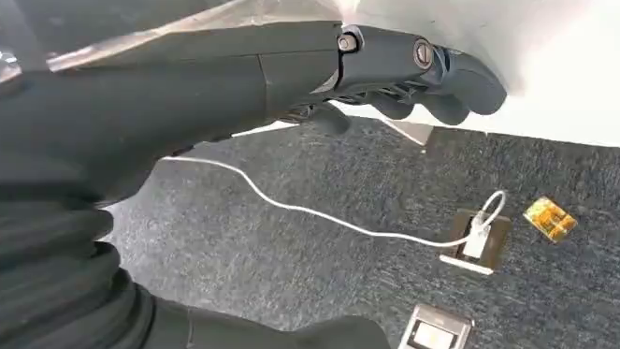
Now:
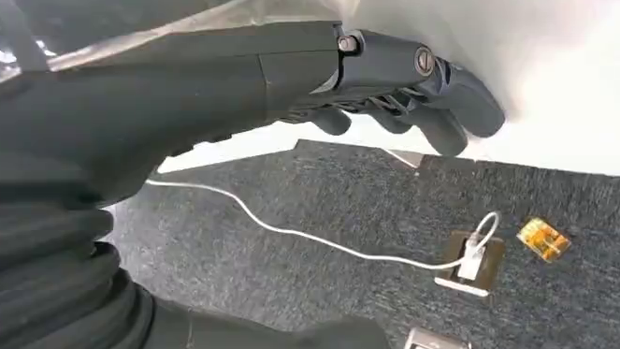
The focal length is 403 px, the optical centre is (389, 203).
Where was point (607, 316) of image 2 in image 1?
[611, 296]
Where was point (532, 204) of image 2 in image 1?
[540, 183]
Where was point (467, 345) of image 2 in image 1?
[470, 322]
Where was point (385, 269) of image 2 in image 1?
[391, 245]
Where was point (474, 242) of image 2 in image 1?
[480, 221]
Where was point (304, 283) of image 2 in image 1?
[310, 258]
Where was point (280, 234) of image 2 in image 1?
[286, 210]
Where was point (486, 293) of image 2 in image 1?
[491, 271]
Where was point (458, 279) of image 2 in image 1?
[463, 257]
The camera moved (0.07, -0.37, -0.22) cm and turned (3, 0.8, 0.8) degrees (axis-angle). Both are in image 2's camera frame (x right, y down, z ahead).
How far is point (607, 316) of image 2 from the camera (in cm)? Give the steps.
In image 1: (611, 296)
Lens distortion: small
Without the rotation = (611, 296) rotated by (-3, -0.8, -0.8) degrees = (608, 315)
Shift in x = 608 - 607 = 1 px, too small to triangulate
Estimated depth ~ 61.8 cm
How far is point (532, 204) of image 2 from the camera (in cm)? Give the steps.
In image 1: (540, 183)
Lens distortion: small
Without the rotation = (540, 183) rotated by (-3, -0.8, -0.8) degrees = (533, 202)
Shift in y = 202 - 204 = -2 px, too small to triangulate
Estimated depth ~ 77.2 cm
